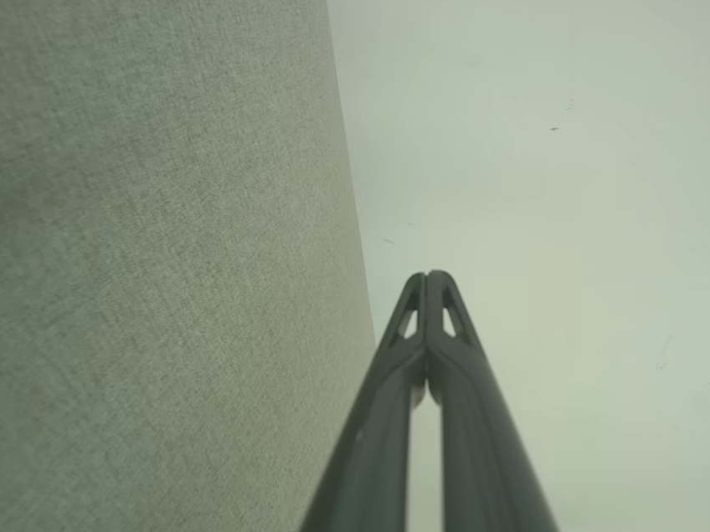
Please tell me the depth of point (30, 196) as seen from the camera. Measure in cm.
From the lens, point (30, 196) is about 14.0 centimetres away.

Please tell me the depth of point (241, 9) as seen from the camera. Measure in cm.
From the lens, point (241, 9) is about 26.0 centimetres away.

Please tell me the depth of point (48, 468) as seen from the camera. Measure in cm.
From the lens, point (48, 468) is about 14.6 centimetres away.

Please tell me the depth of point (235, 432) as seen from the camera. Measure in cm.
From the lens, point (235, 432) is about 24.2 centimetres away.

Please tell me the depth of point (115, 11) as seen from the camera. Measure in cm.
From the lens, point (115, 11) is about 17.0 centimetres away.

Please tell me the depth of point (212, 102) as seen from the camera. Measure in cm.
From the lens, point (212, 102) is about 22.9 centimetres away.

